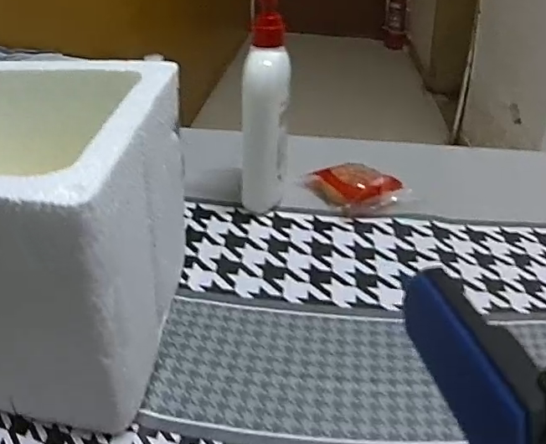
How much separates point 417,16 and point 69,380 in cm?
343.7

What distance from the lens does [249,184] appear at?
0.457 m

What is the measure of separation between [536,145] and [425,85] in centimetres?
167.1

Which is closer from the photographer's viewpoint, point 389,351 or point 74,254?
point 74,254

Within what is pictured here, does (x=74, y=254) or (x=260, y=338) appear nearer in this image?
(x=74, y=254)

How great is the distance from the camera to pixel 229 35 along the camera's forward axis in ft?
9.840

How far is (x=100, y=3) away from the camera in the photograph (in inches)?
54.05

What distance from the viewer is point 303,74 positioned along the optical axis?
10.078 ft

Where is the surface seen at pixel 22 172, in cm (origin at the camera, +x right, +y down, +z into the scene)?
(-18.0, -3.2, 33.8)

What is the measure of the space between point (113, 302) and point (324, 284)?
0.213m

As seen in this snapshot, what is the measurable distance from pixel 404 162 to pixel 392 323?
0.810 feet

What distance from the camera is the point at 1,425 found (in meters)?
0.263

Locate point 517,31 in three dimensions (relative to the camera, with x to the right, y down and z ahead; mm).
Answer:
(858, -594, 1520)

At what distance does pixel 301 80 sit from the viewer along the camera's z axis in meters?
2.976

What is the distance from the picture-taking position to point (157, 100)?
0.275 m

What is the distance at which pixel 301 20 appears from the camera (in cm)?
378.9

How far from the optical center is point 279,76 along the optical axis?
409 millimetres

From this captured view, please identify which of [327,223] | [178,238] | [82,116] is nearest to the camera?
[82,116]

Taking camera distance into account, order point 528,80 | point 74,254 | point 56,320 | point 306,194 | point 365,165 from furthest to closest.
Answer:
point 528,80, point 365,165, point 306,194, point 56,320, point 74,254

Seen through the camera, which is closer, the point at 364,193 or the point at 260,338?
the point at 260,338

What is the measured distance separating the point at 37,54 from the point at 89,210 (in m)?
1.571

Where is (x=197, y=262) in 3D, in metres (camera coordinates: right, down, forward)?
(-0.060, 0.033, 0.409)

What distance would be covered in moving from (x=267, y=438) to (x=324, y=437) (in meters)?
0.033
